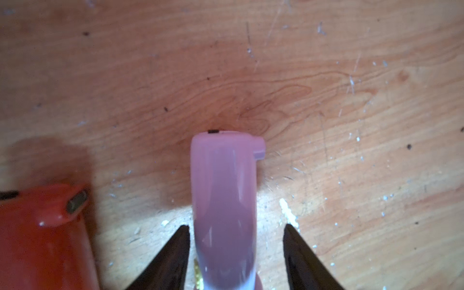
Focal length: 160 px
**Give the lateral move that would center the gripper on the red flashlight near (42, 238).**
8.9 centimeters left, more or less.

**how far should the hand go to the side and up or down to be in front of the lilac flashlight near (224, 191)**
0.5 centimeters left and 3.1 centimeters up should do it.

